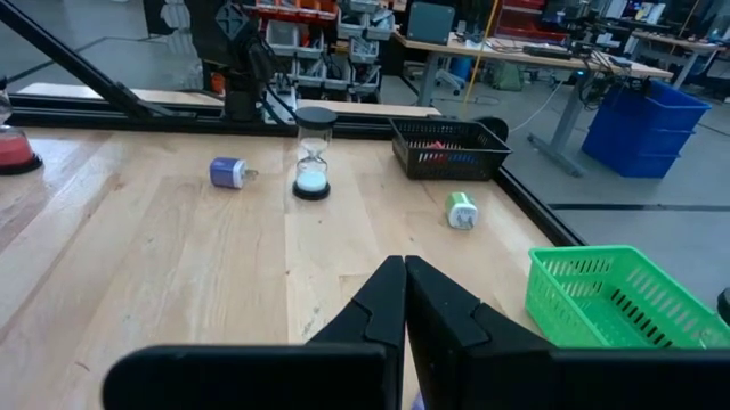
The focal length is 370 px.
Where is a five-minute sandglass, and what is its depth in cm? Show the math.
Position in the image: (315, 117)
Opposite edges: (313, 200), (316, 107)
Span in pixels = √((316 - 313)² + (200 - 107)²) = 93 px
Physical span ≈ 10.6 cm
Depth = focal length × physical span / span in pixels = 370 × 10.6 / 93 = 42.2 cm
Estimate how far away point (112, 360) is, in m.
0.243
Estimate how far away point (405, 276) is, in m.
0.089
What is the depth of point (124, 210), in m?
0.377
